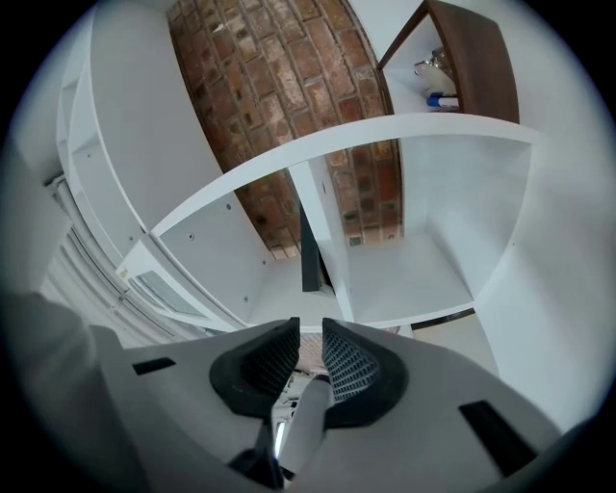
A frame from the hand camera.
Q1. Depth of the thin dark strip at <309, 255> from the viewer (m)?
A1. The depth is 0.122m.

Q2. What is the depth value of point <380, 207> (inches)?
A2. 15.7in, roughly.

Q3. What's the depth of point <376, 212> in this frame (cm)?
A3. Approximately 40.9cm.

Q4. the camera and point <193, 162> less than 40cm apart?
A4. Yes

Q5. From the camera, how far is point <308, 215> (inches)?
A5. 4.3in or so.

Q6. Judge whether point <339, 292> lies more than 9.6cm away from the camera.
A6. Yes

